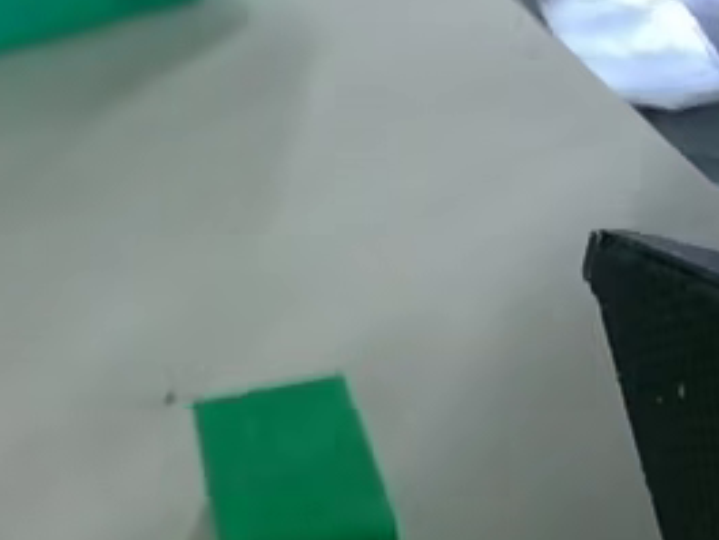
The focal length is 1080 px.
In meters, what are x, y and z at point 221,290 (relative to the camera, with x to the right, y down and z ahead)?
(-0.040, 0.006, 0.308)

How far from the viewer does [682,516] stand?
0.308ft

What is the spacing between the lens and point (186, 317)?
0.299 m

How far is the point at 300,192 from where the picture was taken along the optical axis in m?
0.347

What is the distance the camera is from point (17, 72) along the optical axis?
1.406 feet

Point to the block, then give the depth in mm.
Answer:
[298, 514], 200 mm

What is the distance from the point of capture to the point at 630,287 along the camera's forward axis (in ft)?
0.336

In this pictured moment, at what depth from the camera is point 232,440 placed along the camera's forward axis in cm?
21.5

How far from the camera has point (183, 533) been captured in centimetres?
23.8

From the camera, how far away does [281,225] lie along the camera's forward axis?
1.093 feet

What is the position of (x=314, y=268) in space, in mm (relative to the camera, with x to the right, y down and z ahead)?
(-14, -1, 314)
